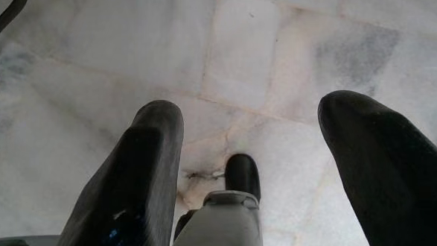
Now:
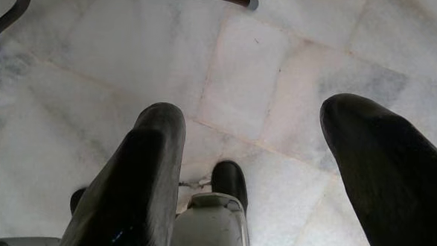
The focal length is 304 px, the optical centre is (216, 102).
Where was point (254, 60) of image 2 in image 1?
[251, 33]
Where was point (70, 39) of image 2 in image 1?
[69, 34]
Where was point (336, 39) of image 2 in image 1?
[327, 4]
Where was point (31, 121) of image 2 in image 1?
[38, 117]
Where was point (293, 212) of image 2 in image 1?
[306, 175]
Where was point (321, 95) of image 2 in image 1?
[319, 59]
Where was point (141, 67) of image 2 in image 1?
[141, 52]
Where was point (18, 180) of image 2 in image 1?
[31, 177]
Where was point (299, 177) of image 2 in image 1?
[308, 140]
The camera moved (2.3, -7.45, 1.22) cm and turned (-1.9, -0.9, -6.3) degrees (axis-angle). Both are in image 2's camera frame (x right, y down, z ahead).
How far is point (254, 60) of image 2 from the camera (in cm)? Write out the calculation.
Same point in image 1: (251, 33)
Lens distortion: small
Without the rotation = (251, 33) rotated by (1.9, 0.9, 6.3) degrees = (264, 27)
Disparity in y = 27 - 60 = -33 px
Pixels from centre = 27 - 102 = -75 px
Depth = (focal length * move down - pixels from centre * move ahead) / disparity = (304 * (-7.45) - (-75) * 1.22) / (-33) = (-2264.8 - (-91.5)) / (-33) = -2173.3 / (-33) = 65.9 cm
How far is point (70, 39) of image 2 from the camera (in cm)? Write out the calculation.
Same point in image 1: (69, 34)
Lens distortion: small
Without the rotation = (69, 34) rotated by (1.9, 0.9, 6.3) degrees = (82, 8)
Disparity in y = 8 - 39 = -31 px
Pixels from centre = 8 - 102 = -94 px
Depth = (focal length * move down - pixels from centre * move ahead) / disparity = (304 * (-7.45) - (-94) * 1.22) / (-31) = (-2264.8 - (-114.68)) / (-31) = -2150.12 / (-31) = 69.4 cm
